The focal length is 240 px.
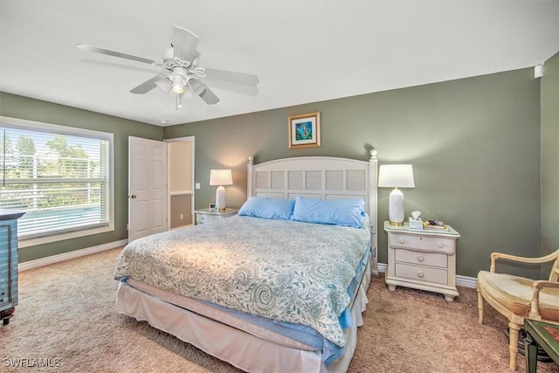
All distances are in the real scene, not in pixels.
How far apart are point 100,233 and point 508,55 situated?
6.05 m

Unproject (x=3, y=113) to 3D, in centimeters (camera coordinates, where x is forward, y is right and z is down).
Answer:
(315, -365, -97)

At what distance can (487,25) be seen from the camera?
1837mm

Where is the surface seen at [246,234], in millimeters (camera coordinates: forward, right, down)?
(2336, -321, 470)

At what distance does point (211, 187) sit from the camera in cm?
472

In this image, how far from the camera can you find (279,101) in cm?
363

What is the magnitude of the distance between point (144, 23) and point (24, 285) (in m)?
3.33

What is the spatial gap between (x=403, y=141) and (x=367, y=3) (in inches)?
75.1

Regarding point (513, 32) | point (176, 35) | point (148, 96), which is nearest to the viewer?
point (176, 35)

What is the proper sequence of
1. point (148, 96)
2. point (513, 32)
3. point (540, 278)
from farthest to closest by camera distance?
1. point (148, 96)
2. point (540, 278)
3. point (513, 32)

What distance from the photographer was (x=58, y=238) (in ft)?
12.1

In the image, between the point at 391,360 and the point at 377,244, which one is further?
the point at 377,244

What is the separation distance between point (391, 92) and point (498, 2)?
1.53m

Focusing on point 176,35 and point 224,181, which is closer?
point 176,35

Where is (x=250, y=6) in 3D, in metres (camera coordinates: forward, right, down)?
(1.63, -0.20, -1.23)

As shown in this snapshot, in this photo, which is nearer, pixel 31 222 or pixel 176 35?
pixel 176 35

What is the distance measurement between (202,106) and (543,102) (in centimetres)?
422

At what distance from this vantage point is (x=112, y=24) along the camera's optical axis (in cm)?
181

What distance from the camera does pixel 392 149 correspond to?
315 centimetres

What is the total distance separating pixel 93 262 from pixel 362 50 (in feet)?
15.0

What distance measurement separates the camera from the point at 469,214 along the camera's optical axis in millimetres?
2773

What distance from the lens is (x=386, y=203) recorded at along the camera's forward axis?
3182 millimetres

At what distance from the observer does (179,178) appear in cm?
602
